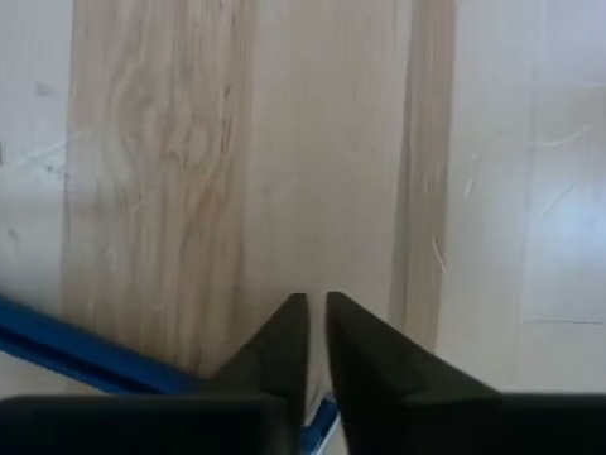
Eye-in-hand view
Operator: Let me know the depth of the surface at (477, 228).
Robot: It's 0.127 m away.
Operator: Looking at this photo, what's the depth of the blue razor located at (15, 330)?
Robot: Looks like 0.093 m.
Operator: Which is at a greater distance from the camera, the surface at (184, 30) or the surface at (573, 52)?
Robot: The surface at (573, 52), I'd say.
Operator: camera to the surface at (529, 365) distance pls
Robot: Looks like 0.133 m.
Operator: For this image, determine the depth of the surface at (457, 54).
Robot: That's 0.123 m.
